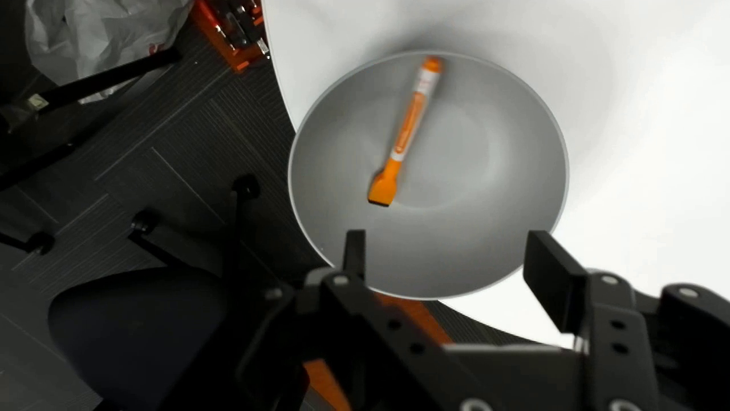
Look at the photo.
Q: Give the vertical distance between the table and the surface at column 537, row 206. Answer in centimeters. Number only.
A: 5.4
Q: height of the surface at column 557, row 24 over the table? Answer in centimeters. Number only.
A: 0.0
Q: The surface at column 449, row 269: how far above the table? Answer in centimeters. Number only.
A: 5.1
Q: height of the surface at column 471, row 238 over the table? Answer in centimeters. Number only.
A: 3.1
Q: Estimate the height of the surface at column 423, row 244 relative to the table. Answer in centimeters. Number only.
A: 2.7
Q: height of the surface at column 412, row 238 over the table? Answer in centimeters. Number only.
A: 2.2
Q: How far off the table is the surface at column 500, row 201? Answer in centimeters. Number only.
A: 2.2
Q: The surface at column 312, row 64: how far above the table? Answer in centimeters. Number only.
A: 0.0
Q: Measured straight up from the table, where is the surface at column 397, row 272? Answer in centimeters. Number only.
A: 5.1
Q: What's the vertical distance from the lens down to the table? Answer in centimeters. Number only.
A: 30.1
